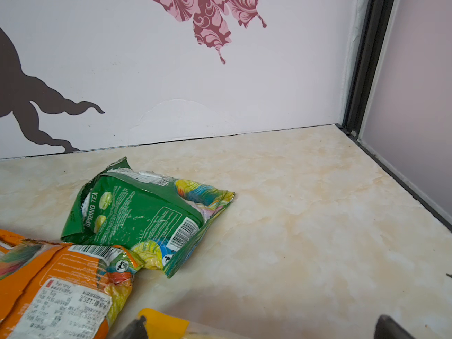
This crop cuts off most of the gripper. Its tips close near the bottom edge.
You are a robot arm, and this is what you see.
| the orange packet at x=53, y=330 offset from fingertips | left 13 centimeters, down 5 centimeters, forward 4 centimeters |
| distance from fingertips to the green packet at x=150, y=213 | 17 centimeters |
